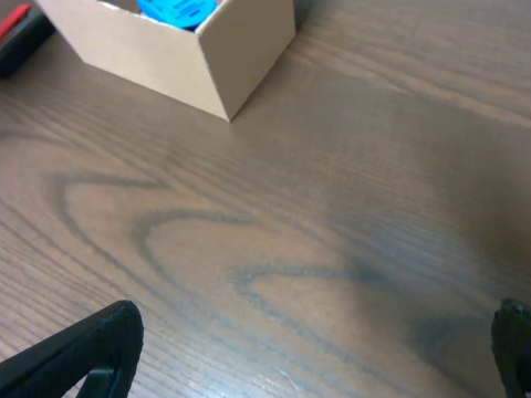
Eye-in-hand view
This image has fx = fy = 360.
Robot, how far forward along the gripper's pointing direction is the box near (x=205, y=65) from your fingertips? -> roughly 0.223 m
Is the box near (x=205, y=65) on the gripper's right or left side? -> left
